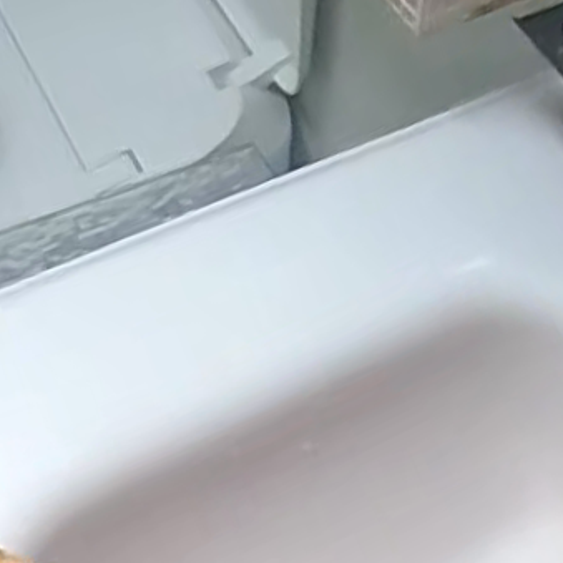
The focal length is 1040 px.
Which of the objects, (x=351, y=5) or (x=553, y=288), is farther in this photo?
(x=351, y=5)

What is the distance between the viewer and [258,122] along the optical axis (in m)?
1.10

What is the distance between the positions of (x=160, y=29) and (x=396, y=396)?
2.829 feet

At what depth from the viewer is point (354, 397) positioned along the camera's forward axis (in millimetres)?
512

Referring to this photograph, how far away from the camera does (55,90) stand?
4.334 feet

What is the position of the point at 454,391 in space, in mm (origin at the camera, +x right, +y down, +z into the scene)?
(89, 56, 525)

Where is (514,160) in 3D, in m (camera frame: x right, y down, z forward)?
(0.126, -0.065, 0.551)

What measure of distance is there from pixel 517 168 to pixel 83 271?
0.23 m

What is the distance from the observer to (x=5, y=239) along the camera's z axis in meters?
0.67

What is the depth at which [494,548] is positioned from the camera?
55.1cm

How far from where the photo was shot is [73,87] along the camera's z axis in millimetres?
1314

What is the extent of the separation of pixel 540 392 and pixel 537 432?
0.075 feet

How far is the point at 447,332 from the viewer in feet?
1.68

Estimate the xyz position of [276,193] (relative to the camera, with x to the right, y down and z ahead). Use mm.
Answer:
(-2, -46, 537)

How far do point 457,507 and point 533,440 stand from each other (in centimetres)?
5.4

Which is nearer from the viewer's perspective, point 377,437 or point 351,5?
point 377,437

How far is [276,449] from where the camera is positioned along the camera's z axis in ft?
1.62

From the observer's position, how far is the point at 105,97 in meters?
1.32

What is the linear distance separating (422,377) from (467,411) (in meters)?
0.03

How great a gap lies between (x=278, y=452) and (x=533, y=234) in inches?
7.10
